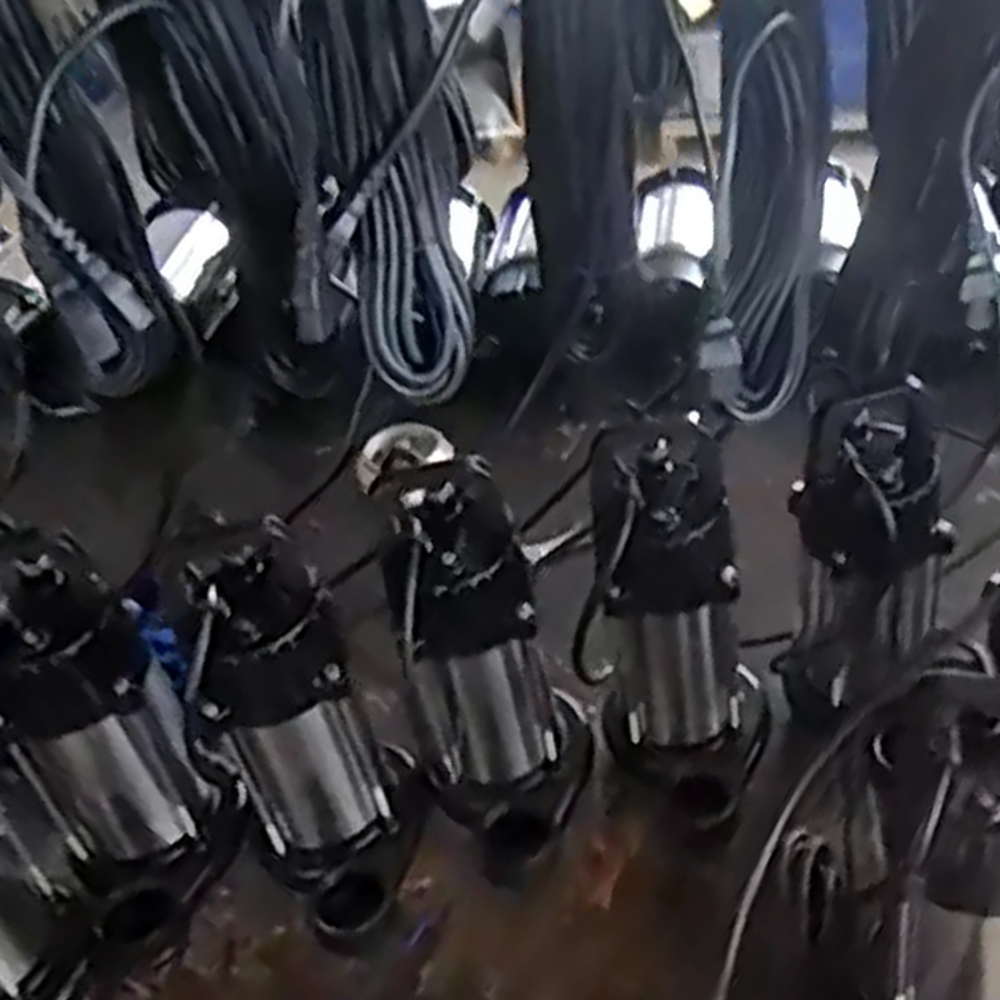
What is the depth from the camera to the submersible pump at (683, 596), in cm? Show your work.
Opposite edges: (624, 421), (701, 829)
Actual size parallel to the image plane ~ 28.6 cm
Size in the image = sqrt((701 - 624)**2 + (829 - 421)**2) = 415 px
Focal length ~ 1210 px
Depth = focal length * actual size / size in the image = 1210 * 28.6 / 415 = 83.4 cm
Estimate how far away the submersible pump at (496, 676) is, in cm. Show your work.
Opposite edges: (397, 470), (543, 858)
Actual size parallel to the image plane ~ 27.4 cm
Size in the image = sqrt((543 - 397)**2 + (858 - 470)**2) = 415 px
Depth = focal length * actual size / size in the image = 1210 * 27.4 / 415 = 79.9 cm
